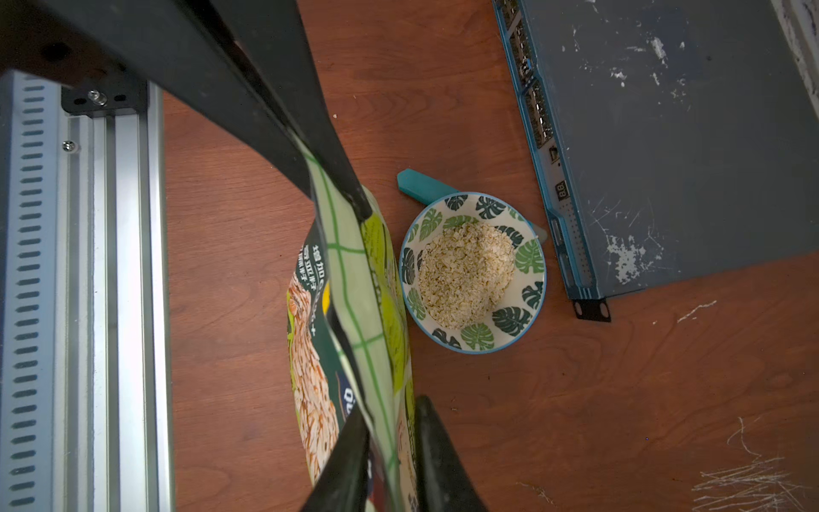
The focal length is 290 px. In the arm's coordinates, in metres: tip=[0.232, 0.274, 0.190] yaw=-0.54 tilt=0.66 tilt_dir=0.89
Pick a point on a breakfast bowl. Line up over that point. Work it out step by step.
Breakfast bowl: pixel (527, 257)
Spot straight below the gripper: (397, 415)
Error right in the image ≈ 0.131 m
Error up in the image ≈ 0.076 m
Image right, in the arm's axes = (cos(yaw), sin(yaw)) = (cos(-0.54), sin(-0.54)) = (0.858, -0.514)
Image up, in the arm's axes = (-sin(yaw), cos(yaw)) = (0.514, 0.858)
Move = error right * image right + error up * image up = 0.131 * (0.858, -0.514) + 0.076 * (0.514, 0.858) = (0.151, -0.002) m
Target = tip + move = (0.232, 0.274) + (0.151, -0.002) = (0.383, 0.272) m
Distance to move = sqrt(0.151^2 + (-0.002)^2) = 0.151 m
Lined up already (within 0.02 m)? 0.151 >= 0.02, so no
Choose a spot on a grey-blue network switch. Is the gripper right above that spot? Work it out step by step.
Grey-blue network switch: pixel (687, 133)
Spot straight below the gripper: (397, 415)
Error right in the image ≈ 0.305 m
Error up in the image ≈ 0.196 m
Image right, in the arm's axes = (cos(yaw), sin(yaw)) = (cos(-0.54), sin(-0.54)) = (0.858, -0.514)
Image up, in the arm's axes = (-sin(yaw), cos(yaw)) = (0.514, 0.858)
Move = error right * image right + error up * image up = 0.305 * (0.858, -0.514) + 0.196 * (0.514, 0.858) = (0.362, 0.011) m
Target = tip + move = (0.232, 0.274) + (0.362, 0.011) = (0.594, 0.285) m
Distance to move = sqrt(0.362^2 + 0.011^2) = 0.362 m
Lined up (within 0.02 m)? 0.362 >= 0.02, so no
